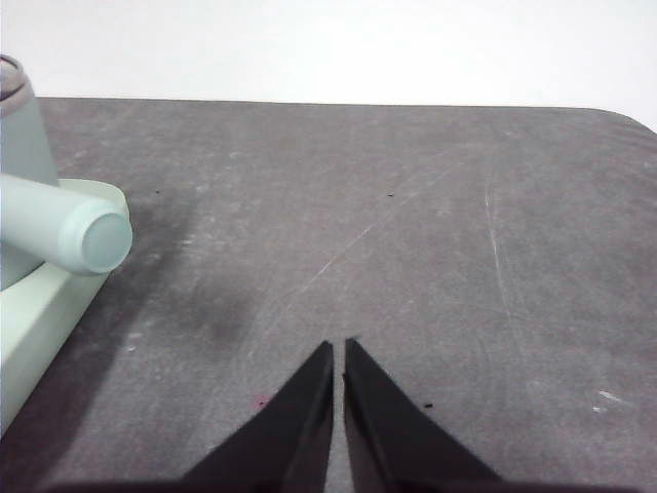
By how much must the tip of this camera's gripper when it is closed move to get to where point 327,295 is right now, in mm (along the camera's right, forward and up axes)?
(-7, 201, -5)

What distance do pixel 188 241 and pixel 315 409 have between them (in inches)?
12.20

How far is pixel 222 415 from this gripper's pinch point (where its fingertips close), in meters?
0.146

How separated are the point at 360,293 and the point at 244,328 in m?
0.084

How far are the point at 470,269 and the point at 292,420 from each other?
0.961ft

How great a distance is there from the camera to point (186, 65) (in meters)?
0.647

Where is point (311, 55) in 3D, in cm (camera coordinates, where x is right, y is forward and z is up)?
(-3.5, 63.9, 26.1)

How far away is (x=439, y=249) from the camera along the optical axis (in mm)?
375

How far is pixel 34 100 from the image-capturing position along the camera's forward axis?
9.80 inches

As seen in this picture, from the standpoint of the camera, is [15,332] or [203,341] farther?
[203,341]

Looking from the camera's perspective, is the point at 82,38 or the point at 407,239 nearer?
the point at 407,239

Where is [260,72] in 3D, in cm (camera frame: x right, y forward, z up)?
(-10.7, 65.1, 24.3)

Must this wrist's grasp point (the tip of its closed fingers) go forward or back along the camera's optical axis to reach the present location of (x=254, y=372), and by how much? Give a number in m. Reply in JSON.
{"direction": "forward", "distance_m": 0.143}

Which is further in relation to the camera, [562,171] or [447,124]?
[447,124]

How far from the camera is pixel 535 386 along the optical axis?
0.263m

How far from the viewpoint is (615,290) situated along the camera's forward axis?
33.8 cm

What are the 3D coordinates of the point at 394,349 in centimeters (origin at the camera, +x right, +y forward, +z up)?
(3.5, 28.3, -6.4)

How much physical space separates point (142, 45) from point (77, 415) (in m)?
0.550

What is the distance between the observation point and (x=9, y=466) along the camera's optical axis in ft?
0.703

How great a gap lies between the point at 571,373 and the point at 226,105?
1.830 feet

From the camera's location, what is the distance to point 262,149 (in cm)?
53.5

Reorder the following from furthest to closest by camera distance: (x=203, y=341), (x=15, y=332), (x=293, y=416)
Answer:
(x=203, y=341) > (x=15, y=332) > (x=293, y=416)

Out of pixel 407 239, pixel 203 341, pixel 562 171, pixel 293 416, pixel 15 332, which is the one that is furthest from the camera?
pixel 562 171

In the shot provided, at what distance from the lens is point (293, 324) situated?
0.300m

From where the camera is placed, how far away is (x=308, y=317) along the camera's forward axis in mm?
305

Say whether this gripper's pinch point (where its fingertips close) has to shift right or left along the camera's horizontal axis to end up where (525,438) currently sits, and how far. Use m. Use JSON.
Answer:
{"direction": "right", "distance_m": 0.094}

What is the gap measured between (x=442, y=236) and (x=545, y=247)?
83 millimetres
